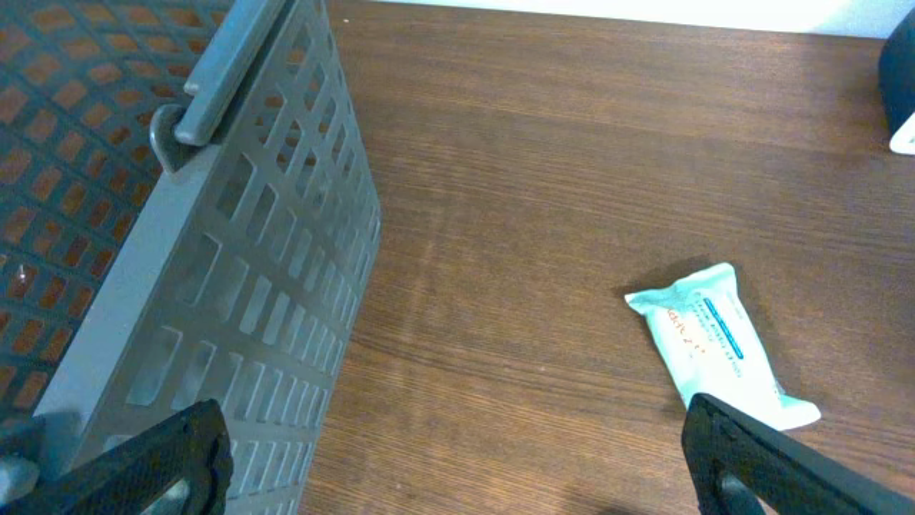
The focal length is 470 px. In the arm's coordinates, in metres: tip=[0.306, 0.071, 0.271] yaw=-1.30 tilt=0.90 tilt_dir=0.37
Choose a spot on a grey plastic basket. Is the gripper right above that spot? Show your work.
Grey plastic basket: at (218, 321)
Going straight down, the gripper lands at: (503, 462)
Error right in the picture ≈ -0.108 m
Error up in the picture ≈ 0.048 m
Picture right, in the arm's axes = (cos(yaw), sin(yaw)) = (cos(-1.30), sin(-1.30)) = (0.267, -0.964)
Picture up, in the arm's axes = (-sin(yaw), cos(yaw)) = (0.964, 0.267)
Move = error right * picture right + error up * picture up = -0.108 * (0.267, -0.964) + 0.048 * (0.964, 0.267) = (0.017, 0.117) m
New position = tip + move = (0.306, 0.071) + (0.017, 0.117) = (0.323, 0.188) m
Length of the move = sqrt(0.017^2 + 0.117^2) = 0.118 m
Lined up (within 0.02 m)? 0.118 >= 0.02, so no
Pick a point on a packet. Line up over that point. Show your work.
Packet: at (706, 341)
Going straight down, the gripper lands at: (503, 462)
Error right in the picture ≈ 0.152 m
Error up in the picture ≈ 0.080 m
Picture right, in the arm's axes = (cos(yaw), sin(yaw)) = (cos(-1.30), sin(-1.30)) = (0.267, -0.964)
Picture up, in the arm's axes = (-sin(yaw), cos(yaw)) = (0.964, 0.267)
Move = error right * picture right + error up * picture up = 0.152 * (0.267, -0.964) + 0.080 * (0.964, 0.267) = (0.118, -0.125) m
New position = tip + move = (0.306, 0.071) + (0.118, -0.125) = (0.424, -0.054) m
Length of the move = sqrt(0.118^2 + (-0.125)^2) = 0.172 m
Already lined up (within 0.02 m)? 0.172 >= 0.02, so no
